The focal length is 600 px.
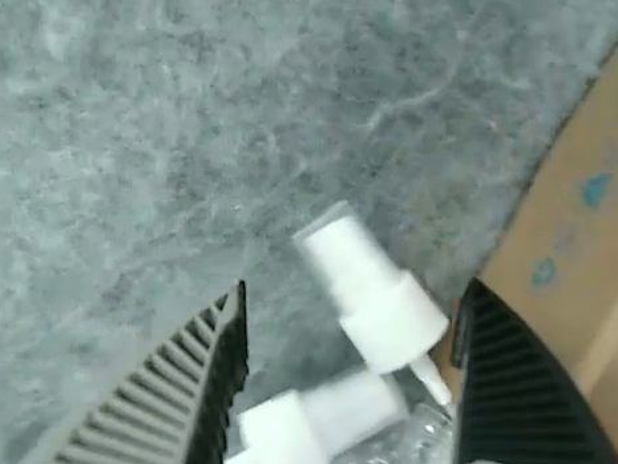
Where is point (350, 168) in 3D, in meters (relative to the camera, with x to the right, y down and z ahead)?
(0.010, -0.016, 0.151)

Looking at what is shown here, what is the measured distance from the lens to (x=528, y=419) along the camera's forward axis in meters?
0.091

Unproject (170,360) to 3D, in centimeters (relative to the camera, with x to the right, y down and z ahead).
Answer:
(-2.5, 2.3, 10.7)

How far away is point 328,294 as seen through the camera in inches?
6.13

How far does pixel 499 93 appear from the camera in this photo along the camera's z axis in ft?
0.506

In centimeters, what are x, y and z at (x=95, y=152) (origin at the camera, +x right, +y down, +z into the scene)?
(-5.0, -1.9, 14.2)

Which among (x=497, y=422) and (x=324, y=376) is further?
(x=324, y=376)

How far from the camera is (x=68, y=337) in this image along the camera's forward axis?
149 millimetres

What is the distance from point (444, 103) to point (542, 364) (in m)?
0.075

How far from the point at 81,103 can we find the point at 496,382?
0.355 ft

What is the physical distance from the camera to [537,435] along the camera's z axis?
0.088 meters

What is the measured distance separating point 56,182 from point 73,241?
1.4 centimetres

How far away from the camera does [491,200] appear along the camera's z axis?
0.158 metres

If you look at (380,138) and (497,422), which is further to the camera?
(380,138)

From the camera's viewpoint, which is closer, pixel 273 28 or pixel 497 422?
pixel 497 422

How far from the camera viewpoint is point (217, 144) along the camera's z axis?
0.145 meters

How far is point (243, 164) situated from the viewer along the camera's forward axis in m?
0.147

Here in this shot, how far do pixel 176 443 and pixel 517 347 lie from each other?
0.201ft

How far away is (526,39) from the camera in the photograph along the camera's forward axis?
150 mm

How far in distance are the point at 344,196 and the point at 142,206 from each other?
1.96 inches

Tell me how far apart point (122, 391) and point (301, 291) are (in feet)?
0.207
